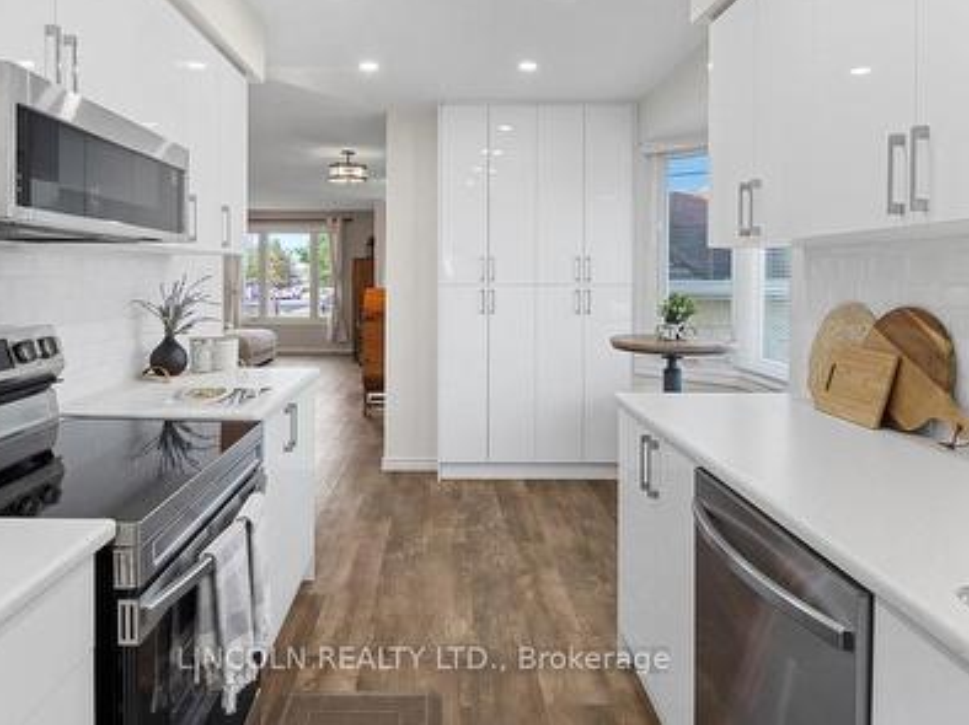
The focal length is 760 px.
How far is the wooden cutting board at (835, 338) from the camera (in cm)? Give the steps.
Edges: (873, 313), (807, 388)
True size ≈ 29.5 cm
Size in the image = √((873 - 807)² + (388 - 313)²) = 100 px
Distance = focal length × true size / size in the image = 760 × 29.5 / 100 = 224.2 cm
